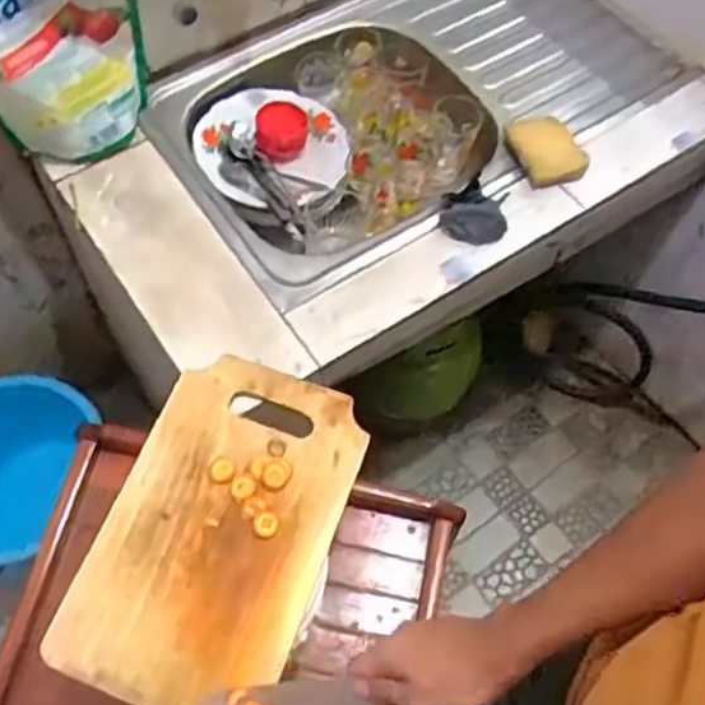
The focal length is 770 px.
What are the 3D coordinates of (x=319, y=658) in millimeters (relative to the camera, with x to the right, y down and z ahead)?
(-34, 315, 786)

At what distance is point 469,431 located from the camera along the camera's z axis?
155.4 centimetres

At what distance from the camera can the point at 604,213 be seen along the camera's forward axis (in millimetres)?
1042

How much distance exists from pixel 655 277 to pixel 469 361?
38.4 centimetres

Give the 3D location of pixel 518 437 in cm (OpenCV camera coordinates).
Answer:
(33.4, 17.3, 156.5)

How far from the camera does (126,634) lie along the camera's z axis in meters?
0.592

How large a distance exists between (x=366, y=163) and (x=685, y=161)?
1.459 ft

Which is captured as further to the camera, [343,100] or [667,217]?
[667,217]

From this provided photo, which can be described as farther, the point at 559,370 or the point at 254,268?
the point at 559,370

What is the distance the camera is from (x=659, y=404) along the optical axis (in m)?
1.576

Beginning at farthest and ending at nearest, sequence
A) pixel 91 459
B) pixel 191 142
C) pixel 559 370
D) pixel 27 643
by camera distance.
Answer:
1. pixel 559 370
2. pixel 191 142
3. pixel 91 459
4. pixel 27 643

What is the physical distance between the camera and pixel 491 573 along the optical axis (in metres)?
1.433

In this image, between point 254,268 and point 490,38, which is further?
point 490,38

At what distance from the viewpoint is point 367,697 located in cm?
56.4

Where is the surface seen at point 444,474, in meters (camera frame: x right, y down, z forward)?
(0.180, 0.241, 1.518)

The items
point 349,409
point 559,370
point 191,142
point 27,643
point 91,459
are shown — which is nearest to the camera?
point 349,409

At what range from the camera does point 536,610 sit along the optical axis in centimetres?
51.4

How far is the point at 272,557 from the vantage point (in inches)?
24.89

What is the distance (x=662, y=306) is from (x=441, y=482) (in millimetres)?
518

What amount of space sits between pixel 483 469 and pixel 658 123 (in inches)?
28.69

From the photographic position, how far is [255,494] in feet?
2.124

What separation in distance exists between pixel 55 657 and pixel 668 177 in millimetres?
977

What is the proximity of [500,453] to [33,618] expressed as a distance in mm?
999
